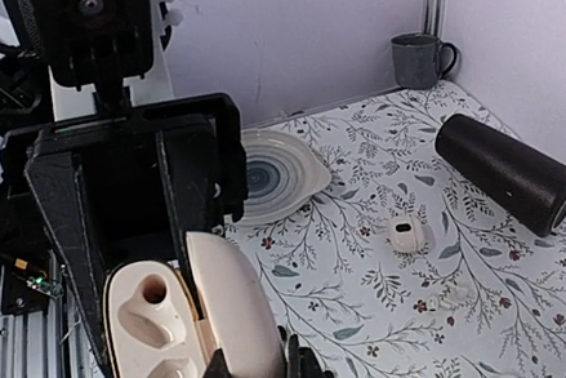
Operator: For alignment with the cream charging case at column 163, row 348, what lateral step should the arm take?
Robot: Roughly 2.5 centimetres left.
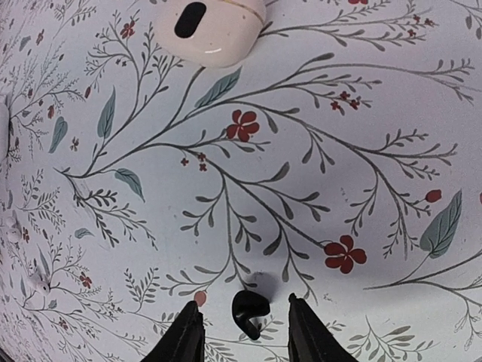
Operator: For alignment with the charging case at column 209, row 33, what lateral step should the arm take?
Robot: Roughly 1.5 centimetres left.
